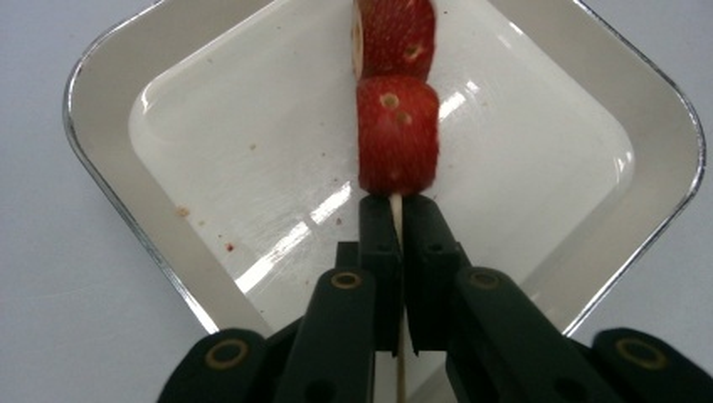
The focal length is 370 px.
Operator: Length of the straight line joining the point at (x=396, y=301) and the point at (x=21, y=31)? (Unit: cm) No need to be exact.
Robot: Around 16 cm.
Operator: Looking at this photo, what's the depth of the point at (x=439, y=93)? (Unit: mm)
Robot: Looks like 127 mm.
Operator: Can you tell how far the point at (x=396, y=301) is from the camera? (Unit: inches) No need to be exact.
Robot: The depth is 3 in.
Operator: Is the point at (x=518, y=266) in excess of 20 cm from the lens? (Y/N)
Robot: N.
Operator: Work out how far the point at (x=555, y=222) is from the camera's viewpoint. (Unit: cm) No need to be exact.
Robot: It's 12 cm away.
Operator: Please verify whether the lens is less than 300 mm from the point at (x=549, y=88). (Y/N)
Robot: Y.
